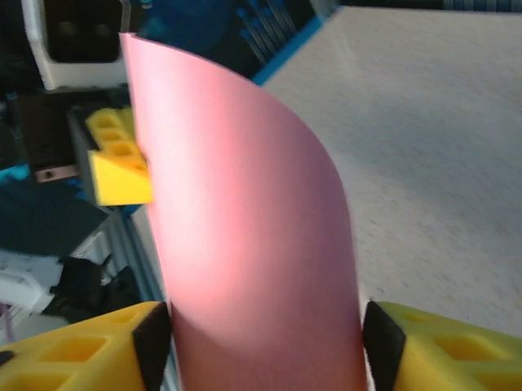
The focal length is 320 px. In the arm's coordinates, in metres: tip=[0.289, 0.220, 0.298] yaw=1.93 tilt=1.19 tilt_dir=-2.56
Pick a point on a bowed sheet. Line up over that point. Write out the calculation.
Bowed sheet: at (245, 244)
Where the gripper would land: (266, 317)
Gap right in the picture ≈ 0.009 m (as if seen from straight overhead; perspective puts the point's pixel left of the landing spot)
Gap up in the picture ≈ 0.009 m
Picture right, in the arm's axes = (cos(yaw), sin(yaw)) = (cos(1.93), sin(1.93)) = (-0.352, 0.936)
Picture up, in the arm's axes = (-sin(yaw), cos(yaw)) = (-0.936, -0.352)
Move = gap right * picture right + gap up * picture up = 0.009 * (-0.352, 0.936) + 0.009 * (-0.936, -0.352) = (-0.012, 0.005) m
New position = tip + move = (0.289, 0.220) + (-0.012, 0.005) = (0.277, 0.225) m
Distance to move = sqrt((-0.012)^2 + 0.005^2) = 0.013 m
Lined up already (within 0.02 m)? 0.013 < 0.02, so yes
